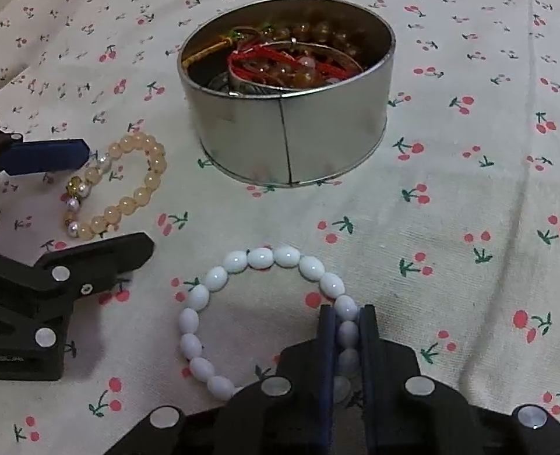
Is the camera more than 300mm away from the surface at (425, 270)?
No

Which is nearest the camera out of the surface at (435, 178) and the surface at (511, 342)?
surface at (511, 342)

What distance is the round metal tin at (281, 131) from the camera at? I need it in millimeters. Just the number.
133

